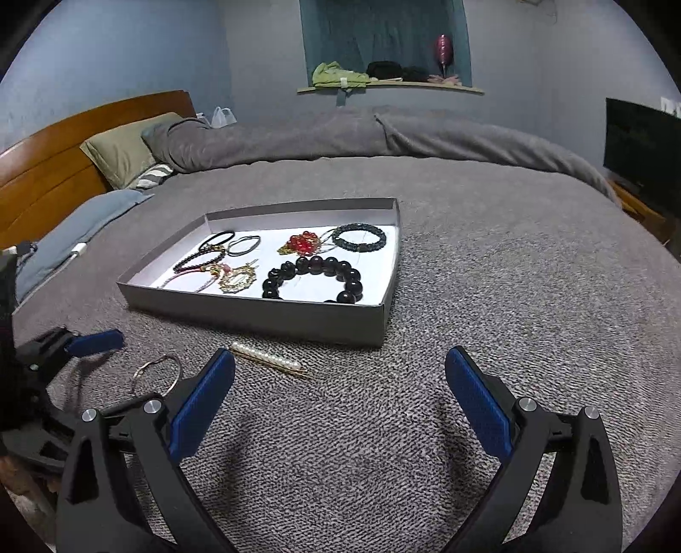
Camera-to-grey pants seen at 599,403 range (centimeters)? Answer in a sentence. I can't see the grey pants here.
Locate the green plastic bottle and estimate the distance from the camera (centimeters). I can't spot any green plastic bottle.
Which is nearer to the camera, would you say: pixel 249,148 or the grey blanket seen at 511,298? Answer in a sentence. Between pixel 249,148 and the grey blanket seen at 511,298, the one closer to the camera is the grey blanket seen at 511,298.
Where in the image do you see the tray, and how far from the camera (in centimeters)? 256,313, 17.2 cm
